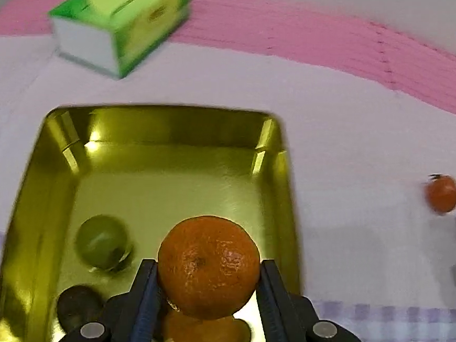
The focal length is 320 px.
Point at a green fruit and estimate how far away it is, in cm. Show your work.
Position in the image: (101, 242)
Endpoints: (78, 229), (128, 254)
Span in pixels = sqrt((128 - 78)**2 + (254 - 229)**2) = 56 px
Actual span ~ 3.5 cm
Depth = focal length * actual span / span in pixels = 320 * 3.5 / 56 = 20.0 cm
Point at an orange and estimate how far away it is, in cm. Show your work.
Position in the image: (209, 261)
Endpoints: (208, 216), (208, 319)
Span in pixels = 319 - 216 = 103 px
Actual span ~ 3.7 cm
Depth = focal length * actual span / span in pixels = 320 * 3.7 / 103 = 11.5 cm
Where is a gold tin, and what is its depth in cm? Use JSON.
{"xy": [148, 167], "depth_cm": 24.9}
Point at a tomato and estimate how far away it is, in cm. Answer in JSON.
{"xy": [442, 190], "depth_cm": 23.7}
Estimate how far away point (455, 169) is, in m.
0.277
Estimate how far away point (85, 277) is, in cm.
20.6
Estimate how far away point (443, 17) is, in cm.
34.3
